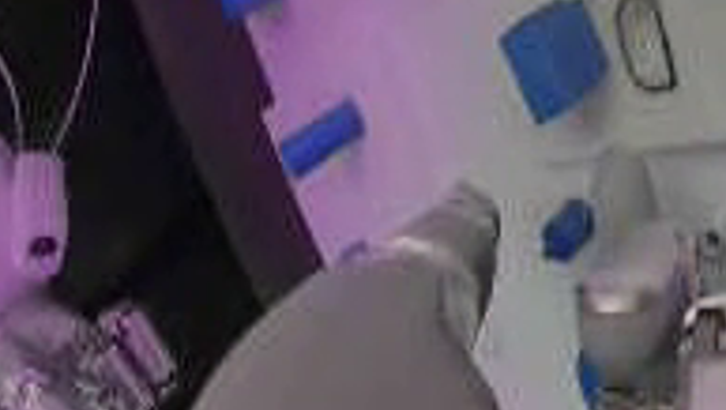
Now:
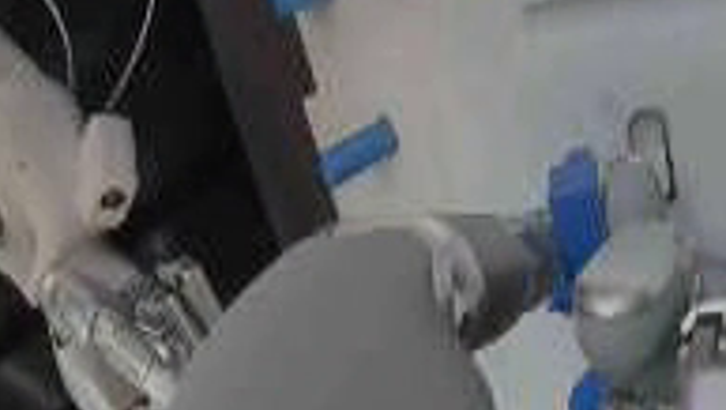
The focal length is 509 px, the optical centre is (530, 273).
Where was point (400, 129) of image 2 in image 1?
[364, 106]
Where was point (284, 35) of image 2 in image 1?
[233, 41]
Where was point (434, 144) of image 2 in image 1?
[401, 108]
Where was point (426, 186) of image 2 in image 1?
[396, 154]
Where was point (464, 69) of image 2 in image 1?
[427, 15]
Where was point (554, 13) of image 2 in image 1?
out of view
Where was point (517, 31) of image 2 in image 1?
out of view
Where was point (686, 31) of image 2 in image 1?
out of view
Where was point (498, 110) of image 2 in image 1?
[467, 49]
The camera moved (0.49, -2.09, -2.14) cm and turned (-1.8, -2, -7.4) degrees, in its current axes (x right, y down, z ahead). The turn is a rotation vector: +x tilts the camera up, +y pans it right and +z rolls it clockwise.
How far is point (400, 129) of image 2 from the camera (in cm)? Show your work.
In image 1: (364, 106)
Lens distortion: too large to triangulate
Depth by eye ≈ 25.3 cm
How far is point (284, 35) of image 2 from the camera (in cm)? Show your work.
In image 1: (233, 41)
Lens distortion: too large to triangulate
Depth by eye ≈ 33.5 cm
